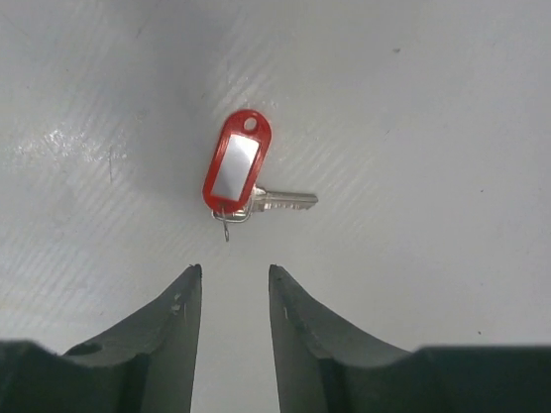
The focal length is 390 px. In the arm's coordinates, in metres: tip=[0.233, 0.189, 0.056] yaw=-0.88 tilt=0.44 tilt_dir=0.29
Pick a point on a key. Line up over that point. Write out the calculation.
Key: pixel (267, 199)
Where the gripper would land: (218, 222)
Gap right in the picture ≈ 0.024 m
Gap up in the picture ≈ 0.010 m
Picture right, in the arm's axes = (cos(yaw), sin(yaw)) = (cos(-0.88), sin(-0.88)) = (0.637, -0.771)
Picture up, in the arm's axes = (-sin(yaw), cos(yaw)) = (0.771, 0.637)
Move = gap right × picture right + gap up × picture up = 0.024 × (0.637, -0.771) + 0.010 × (0.771, 0.637) = (0.023, -0.012) m
New position = tip + move = (0.233, 0.189) + (0.023, -0.012) = (0.256, 0.177) m
Length of the move = √(0.023² + (-0.012)²) = 0.026 m
Lined up already (within 0.02 m)? 0.026 ≥ 0.02, so no
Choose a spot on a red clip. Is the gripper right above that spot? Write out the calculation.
Red clip: pixel (247, 134)
Where the gripper would land: (218, 222)
Gap right in the picture ≈ 0.014 m
Gap up in the picture ≈ 0.043 m
Picture right, in the arm's axes = (cos(yaw), sin(yaw)) = (cos(-0.88), sin(-0.88)) = (0.637, -0.771)
Picture up, in the arm's axes = (-sin(yaw), cos(yaw)) = (0.771, 0.637)
Move = gap right × picture right + gap up × picture up = 0.014 × (0.637, -0.771) + 0.043 × (0.771, 0.637) = (0.042, 0.017) m
New position = tip + move = (0.233, 0.189) + (0.042, 0.017) = (0.275, 0.206) m
Length of the move = √(0.042² + 0.017²) = 0.045 m
Lined up (within 0.02 m)? 0.045 ≥ 0.02, so no
